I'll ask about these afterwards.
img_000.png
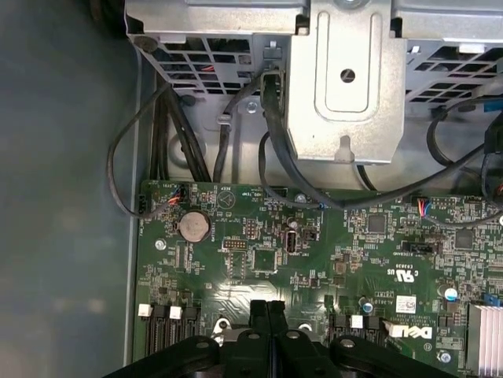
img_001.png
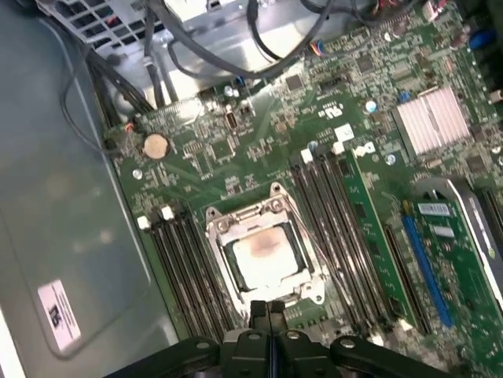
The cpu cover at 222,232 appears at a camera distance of 248 millimetres.
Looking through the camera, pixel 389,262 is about 219 millimetres away.
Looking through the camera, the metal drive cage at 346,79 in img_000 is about 130 millimetres away.
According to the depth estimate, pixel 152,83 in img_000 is 219 millimetres from the camera.
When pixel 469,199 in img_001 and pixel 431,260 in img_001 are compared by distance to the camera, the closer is pixel 469,199 in img_001.
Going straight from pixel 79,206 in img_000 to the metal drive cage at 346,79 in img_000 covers 136 millimetres.
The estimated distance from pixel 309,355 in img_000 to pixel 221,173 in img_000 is 154 millimetres.
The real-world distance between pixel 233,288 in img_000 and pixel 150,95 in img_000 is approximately 147 millimetres.
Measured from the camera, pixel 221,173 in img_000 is 231 millimetres away.
